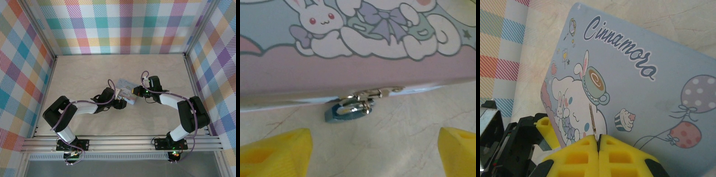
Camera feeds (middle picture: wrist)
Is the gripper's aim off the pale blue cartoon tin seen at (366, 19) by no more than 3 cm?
no
